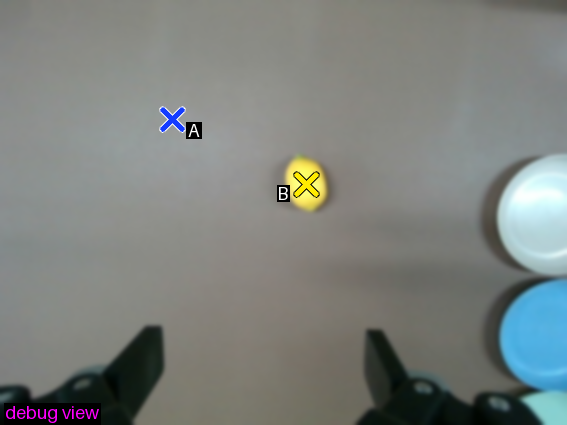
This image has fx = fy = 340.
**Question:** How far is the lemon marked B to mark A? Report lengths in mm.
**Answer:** 259 mm

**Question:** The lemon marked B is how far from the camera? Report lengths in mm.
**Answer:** 531 mm

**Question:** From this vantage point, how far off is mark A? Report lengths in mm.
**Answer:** 584 mm

